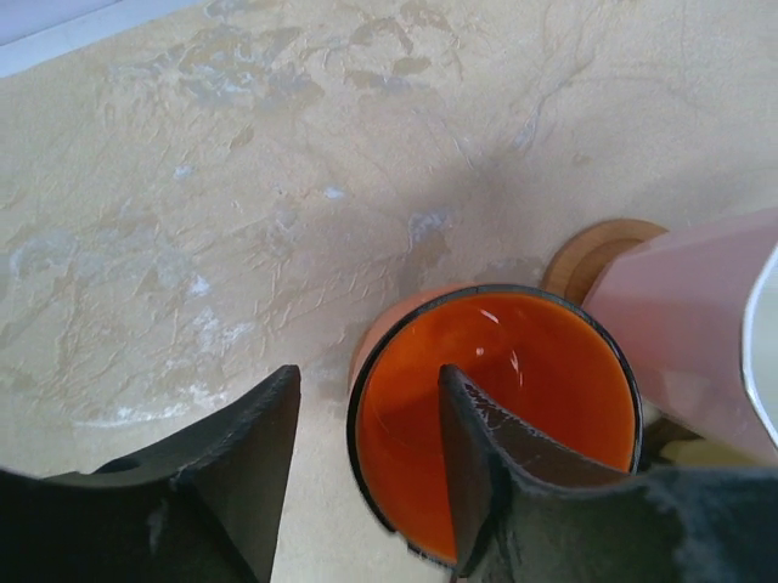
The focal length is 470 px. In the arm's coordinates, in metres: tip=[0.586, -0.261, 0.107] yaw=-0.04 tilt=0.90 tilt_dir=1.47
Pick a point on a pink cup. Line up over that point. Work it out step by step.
Pink cup: at (693, 328)
Going straight down, the gripper lands at: (364, 360)
Error right in the image ≈ 0.095 m
Error up in the image ≈ 0.014 m
Image right, in the arm's axes = (cos(yaw), sin(yaw)) = (cos(-0.04), sin(-0.04)) = (0.999, -0.040)
Image up, in the arm's axes = (-sin(yaw), cos(yaw)) = (0.040, 0.999)
Move = error right * image right + error up * image up = 0.095 * (0.999, -0.040) + 0.014 * (0.040, 0.999) = (0.095, 0.010) m
Target = tip + move = (0.586, -0.261) + (0.095, 0.010) = (0.681, -0.251) m
Length of the move = sqrt(0.095^2 + 0.010^2) = 0.096 m
Lined up before the move (within 0.02 m)? 0.096 >= 0.02, so no
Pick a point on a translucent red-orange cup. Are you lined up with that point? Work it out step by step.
Translucent red-orange cup: at (524, 401)
Going straight down, the gripper lands at: (364, 360)
Error right in the image ≈ 0.068 m
Error up in the image ≈ -0.016 m
Image right, in the arm's axes = (cos(yaw), sin(yaw)) = (cos(-0.04), sin(-0.04)) = (0.999, -0.040)
Image up, in the arm's axes = (-sin(yaw), cos(yaw)) = (0.040, 0.999)
Move = error right * image right + error up * image up = 0.068 * (0.999, -0.040) + (-0.016) * (0.040, 0.999) = (0.067, -0.019) m
Target = tip + move = (0.586, -0.261) + (0.067, -0.019) = (0.653, -0.280) m
Length of the move = sqrt(0.067^2 + (-0.019)^2) = 0.070 m
Lined up (within 0.02 m)? 0.070 >= 0.02, so no
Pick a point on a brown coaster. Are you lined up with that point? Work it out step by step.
Brown coaster: at (597, 249)
Going straight down, the gripper lands at: (364, 360)
Error right in the image ≈ 0.114 m
Error up in the image ≈ 0.054 m
Image right, in the arm's axes = (cos(yaw), sin(yaw)) = (cos(-0.04), sin(-0.04)) = (0.999, -0.040)
Image up, in the arm's axes = (-sin(yaw), cos(yaw)) = (0.040, 0.999)
Move = error right * image right + error up * image up = 0.114 * (0.999, -0.040) + 0.054 * (0.040, 0.999) = (0.116, 0.049) m
Target = tip + move = (0.586, -0.261) + (0.116, 0.049) = (0.702, -0.212) m
Length of the move = sqrt(0.116^2 + 0.049^2) = 0.126 m
Lined up (within 0.02 m)? 0.126 >= 0.02, so no
